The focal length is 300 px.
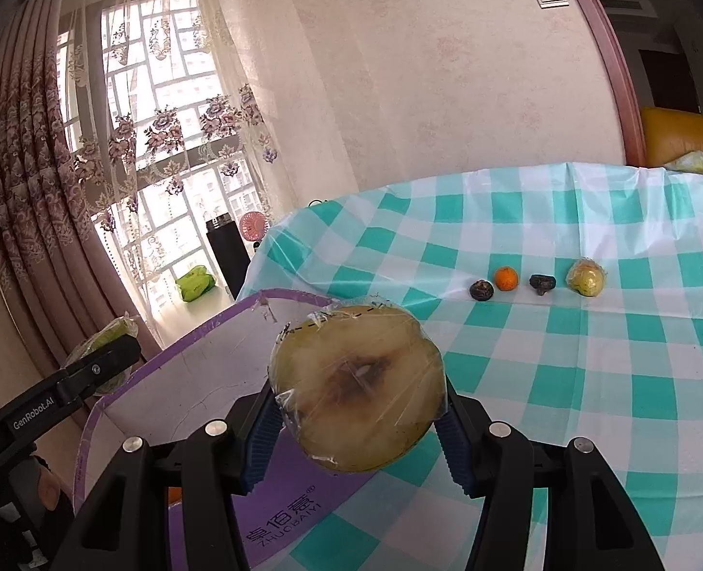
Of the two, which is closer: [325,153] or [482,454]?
[482,454]

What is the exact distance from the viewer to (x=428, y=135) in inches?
35.21

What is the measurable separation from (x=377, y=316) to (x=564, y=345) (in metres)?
0.293

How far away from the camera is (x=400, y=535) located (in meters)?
0.165

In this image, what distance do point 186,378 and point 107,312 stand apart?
1.577ft

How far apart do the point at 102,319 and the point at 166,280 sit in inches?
21.73

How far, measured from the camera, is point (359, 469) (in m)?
0.084

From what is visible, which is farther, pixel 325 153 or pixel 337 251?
pixel 325 153

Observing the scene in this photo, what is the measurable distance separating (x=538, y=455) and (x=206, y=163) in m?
1.260

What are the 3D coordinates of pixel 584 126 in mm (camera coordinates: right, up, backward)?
(618, 438, -528)

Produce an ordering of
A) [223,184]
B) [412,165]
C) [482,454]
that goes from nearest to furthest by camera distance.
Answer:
[482,454], [412,165], [223,184]

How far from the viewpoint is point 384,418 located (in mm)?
88

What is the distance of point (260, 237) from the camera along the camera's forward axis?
0.860 metres

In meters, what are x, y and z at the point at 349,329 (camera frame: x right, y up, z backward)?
(-0.001, -0.016, -0.106)

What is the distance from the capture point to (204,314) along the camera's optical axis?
0.732 m

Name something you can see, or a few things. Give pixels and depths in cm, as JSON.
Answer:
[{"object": "wrapped yellow fruit", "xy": [586, 278], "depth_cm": 32.3}, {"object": "checked tablecloth", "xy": [573, 364], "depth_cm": 24.6}]

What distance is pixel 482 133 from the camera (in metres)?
0.764

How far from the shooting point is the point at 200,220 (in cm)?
115.0
